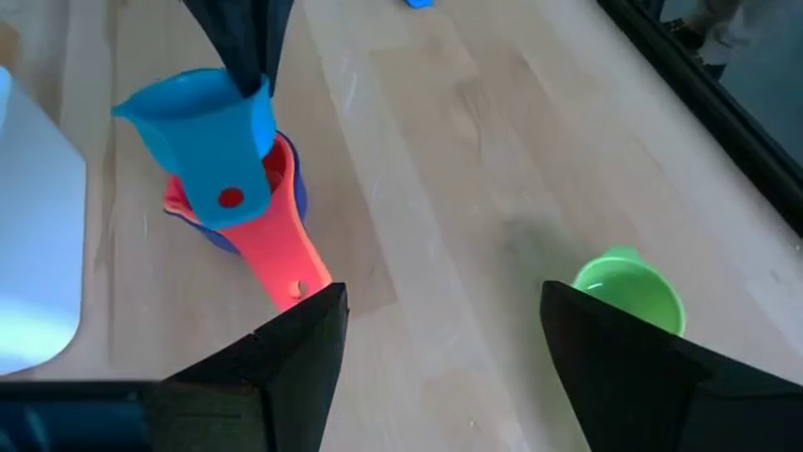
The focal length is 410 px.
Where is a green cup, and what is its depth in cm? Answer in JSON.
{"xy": [617, 278], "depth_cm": 25.7}
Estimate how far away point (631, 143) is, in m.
0.335
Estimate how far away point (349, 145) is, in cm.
33.5
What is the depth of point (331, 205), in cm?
30.9
